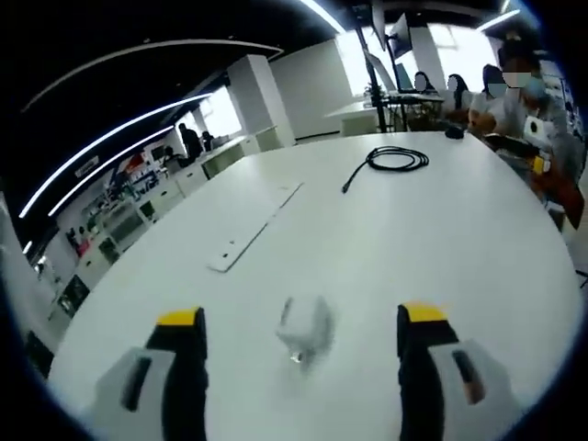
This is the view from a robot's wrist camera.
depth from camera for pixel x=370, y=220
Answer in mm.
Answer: ~276 millimetres
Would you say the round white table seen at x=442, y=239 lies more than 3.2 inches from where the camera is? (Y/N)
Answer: Y
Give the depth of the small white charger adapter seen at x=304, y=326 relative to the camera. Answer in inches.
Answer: ~5.5 inches
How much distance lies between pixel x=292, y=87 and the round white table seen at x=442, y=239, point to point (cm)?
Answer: ~550.2 centimetres
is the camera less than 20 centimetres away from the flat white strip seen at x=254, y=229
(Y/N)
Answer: N
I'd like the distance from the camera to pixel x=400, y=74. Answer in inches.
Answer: ~43.1 inches
